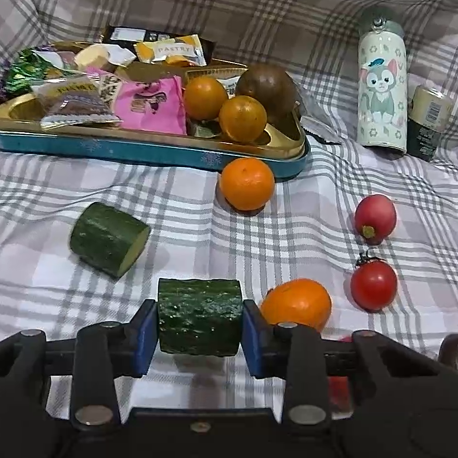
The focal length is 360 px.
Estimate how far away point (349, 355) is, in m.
0.090
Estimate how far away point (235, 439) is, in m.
0.055
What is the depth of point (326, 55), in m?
0.433
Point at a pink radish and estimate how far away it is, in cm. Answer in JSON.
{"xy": [375, 218], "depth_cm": 26.0}
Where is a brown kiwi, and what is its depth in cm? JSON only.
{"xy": [266, 84], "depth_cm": 31.3}
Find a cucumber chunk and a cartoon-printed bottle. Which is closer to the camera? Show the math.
Cucumber chunk: at (200, 317), depth: about 13.4 cm
Cartoon-printed bottle: at (383, 92), depth: about 36.4 cm
Compare the depths: 13.4 < 36.4
Answer: cucumber chunk
